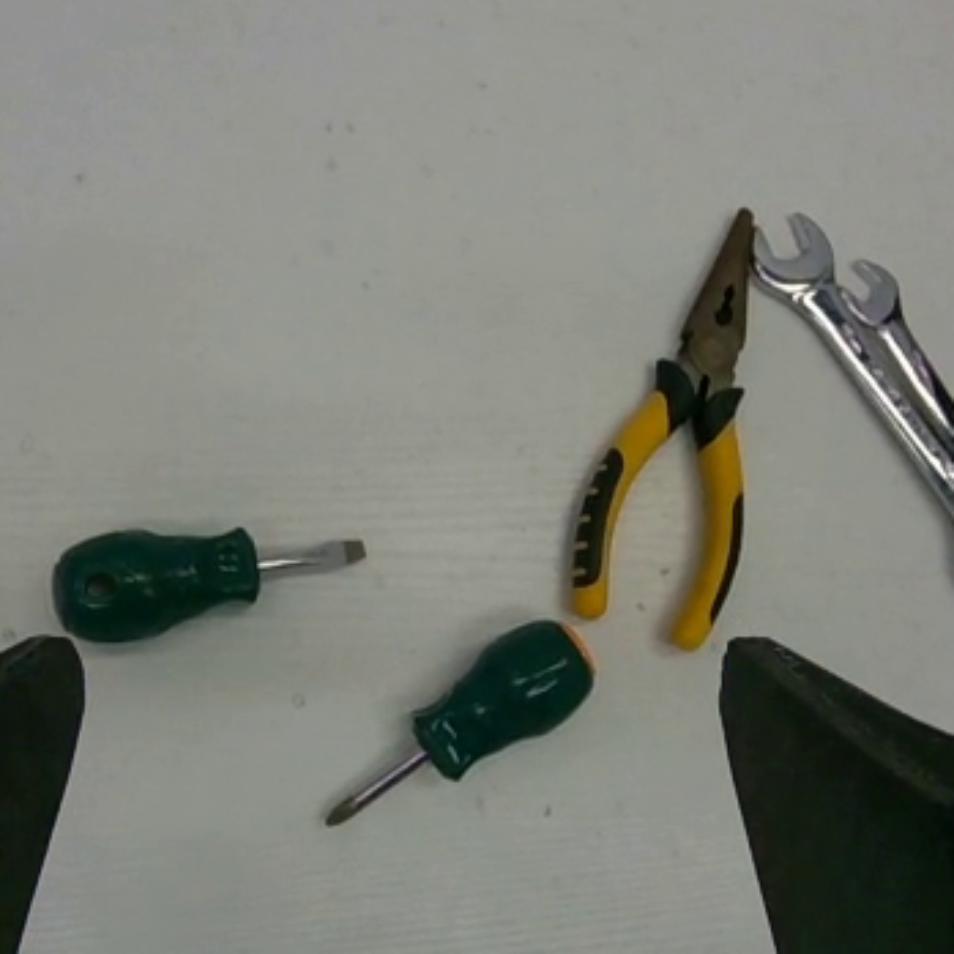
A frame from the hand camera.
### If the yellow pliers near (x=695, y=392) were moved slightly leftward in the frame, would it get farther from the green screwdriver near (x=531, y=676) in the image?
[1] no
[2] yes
[1]

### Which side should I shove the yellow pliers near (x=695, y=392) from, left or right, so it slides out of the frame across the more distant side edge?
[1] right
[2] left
[1]

